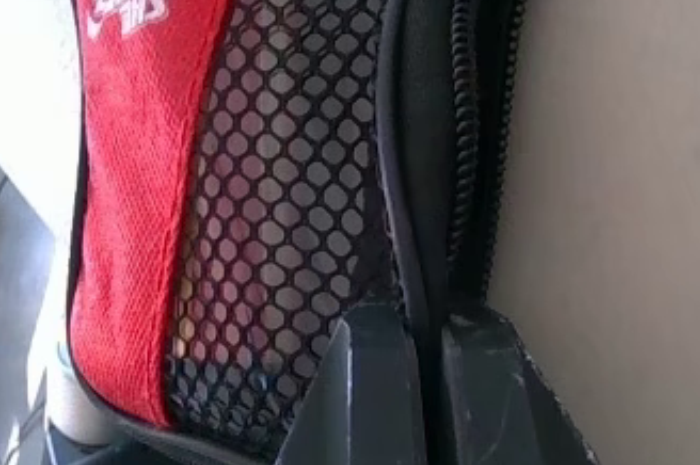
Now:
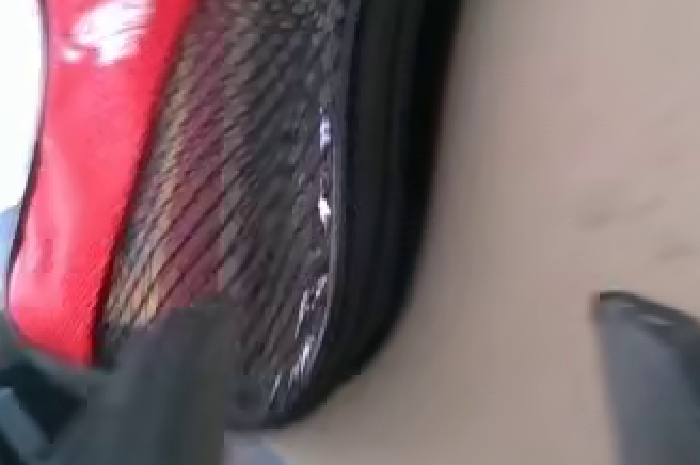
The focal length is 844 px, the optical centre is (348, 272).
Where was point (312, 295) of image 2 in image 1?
moved
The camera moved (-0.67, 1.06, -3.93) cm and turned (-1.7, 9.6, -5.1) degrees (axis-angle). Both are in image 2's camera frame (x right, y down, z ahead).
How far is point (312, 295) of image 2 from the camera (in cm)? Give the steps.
Same point in image 1: it moved, so can't triangulate
Estimated depth ≈ 15.5 cm
